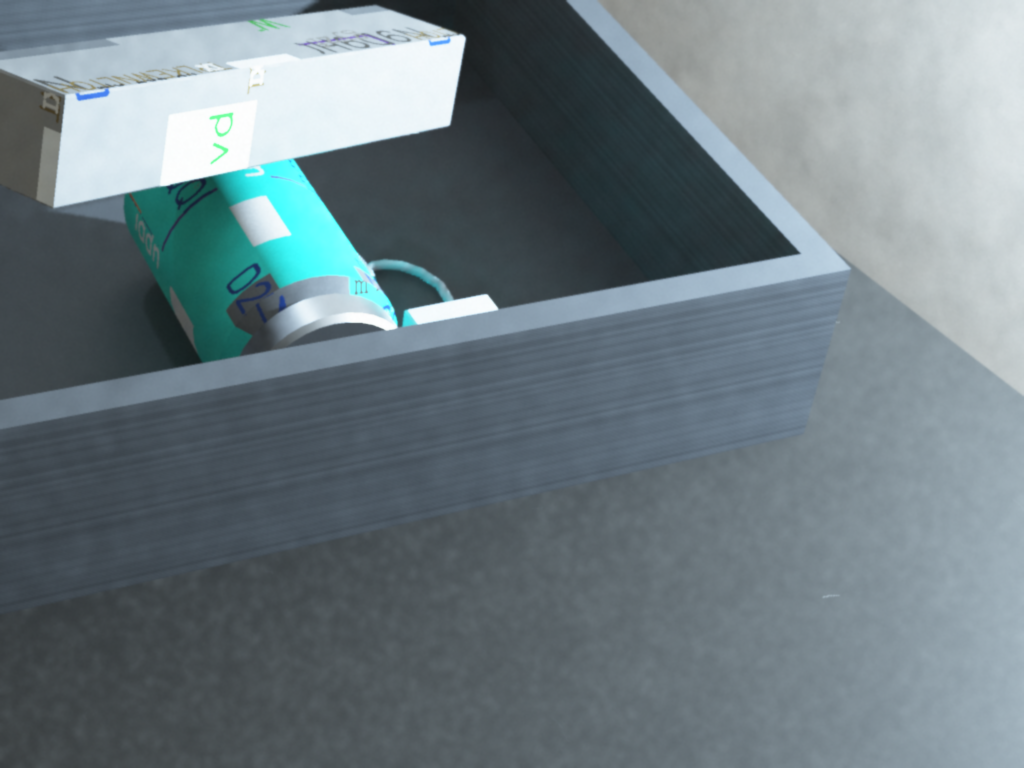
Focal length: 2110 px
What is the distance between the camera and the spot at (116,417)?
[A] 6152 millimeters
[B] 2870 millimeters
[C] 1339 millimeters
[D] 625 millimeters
[D]

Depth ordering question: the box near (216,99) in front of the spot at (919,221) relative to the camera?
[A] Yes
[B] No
[A]

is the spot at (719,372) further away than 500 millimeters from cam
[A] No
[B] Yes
[B]

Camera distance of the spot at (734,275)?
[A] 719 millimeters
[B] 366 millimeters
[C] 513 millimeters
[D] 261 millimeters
[A]

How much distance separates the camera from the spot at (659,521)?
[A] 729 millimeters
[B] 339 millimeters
[A]

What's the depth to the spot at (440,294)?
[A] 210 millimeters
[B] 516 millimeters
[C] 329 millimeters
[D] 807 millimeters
[D]

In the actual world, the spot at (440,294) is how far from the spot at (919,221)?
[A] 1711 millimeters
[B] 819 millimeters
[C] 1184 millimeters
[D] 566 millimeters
[D]

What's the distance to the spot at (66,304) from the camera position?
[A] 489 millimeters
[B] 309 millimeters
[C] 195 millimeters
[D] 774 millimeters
[D]

